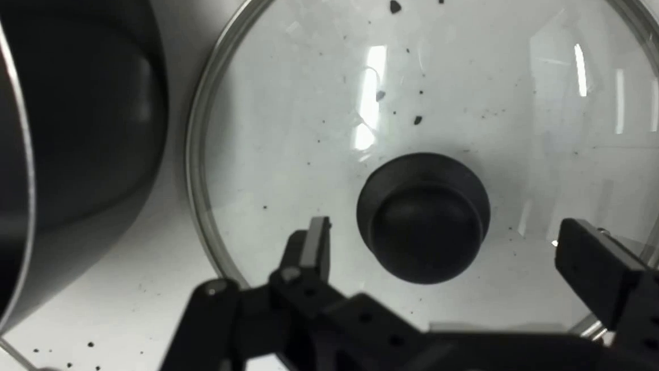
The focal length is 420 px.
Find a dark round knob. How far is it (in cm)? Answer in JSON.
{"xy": [422, 200], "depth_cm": 18.1}
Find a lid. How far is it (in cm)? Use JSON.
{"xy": [452, 112], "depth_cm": 20.9}
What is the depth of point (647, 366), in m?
0.08
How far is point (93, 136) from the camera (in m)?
0.14
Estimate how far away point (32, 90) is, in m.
0.12
